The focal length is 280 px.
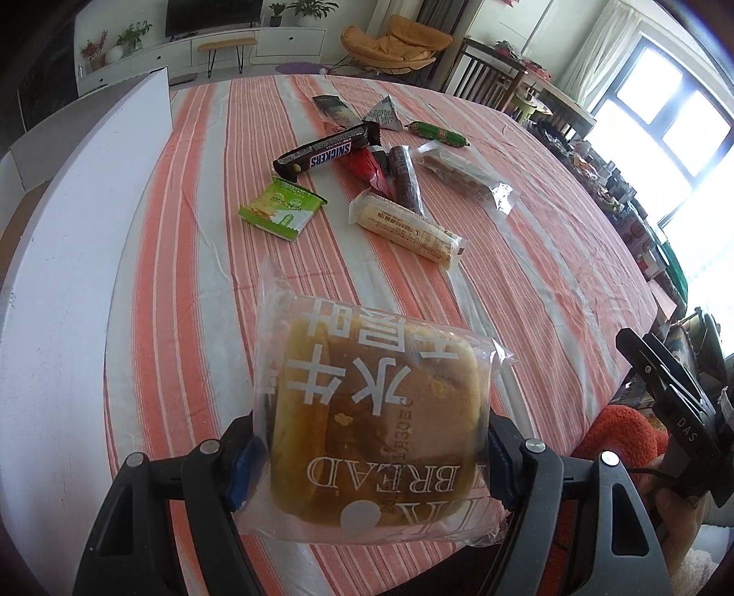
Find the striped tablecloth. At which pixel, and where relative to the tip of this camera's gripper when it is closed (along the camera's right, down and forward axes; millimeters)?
[527, 284], offset (166, -67, 137)

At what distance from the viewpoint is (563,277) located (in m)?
0.299

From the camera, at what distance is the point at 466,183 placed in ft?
0.969

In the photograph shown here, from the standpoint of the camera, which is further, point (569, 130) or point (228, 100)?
point (569, 130)

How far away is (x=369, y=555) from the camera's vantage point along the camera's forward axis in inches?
4.94

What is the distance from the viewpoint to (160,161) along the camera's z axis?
0.715 feet

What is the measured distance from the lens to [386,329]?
0.095m

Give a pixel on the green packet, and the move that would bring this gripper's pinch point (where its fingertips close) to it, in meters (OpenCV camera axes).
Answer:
[280, 209], offset (-0.074, -0.121, 0.081)

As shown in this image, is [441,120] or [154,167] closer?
[154,167]

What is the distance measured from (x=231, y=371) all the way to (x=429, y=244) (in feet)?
0.594

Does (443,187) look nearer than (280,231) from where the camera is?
No

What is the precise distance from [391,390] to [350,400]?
1.3 centimetres

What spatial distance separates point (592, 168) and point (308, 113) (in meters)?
0.981

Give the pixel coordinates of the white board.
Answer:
[69, 275]

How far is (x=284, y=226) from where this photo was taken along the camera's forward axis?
202 millimetres

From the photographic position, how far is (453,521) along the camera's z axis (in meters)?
0.079

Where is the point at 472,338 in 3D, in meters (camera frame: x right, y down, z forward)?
(0.038, 0.009, 0.101)

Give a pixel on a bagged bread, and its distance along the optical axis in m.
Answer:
(368,412), 0.082 m

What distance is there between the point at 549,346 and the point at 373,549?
0.233 meters

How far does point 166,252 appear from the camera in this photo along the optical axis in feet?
0.583

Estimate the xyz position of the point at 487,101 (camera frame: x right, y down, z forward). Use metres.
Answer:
(0.898, -1.650, 1.576)
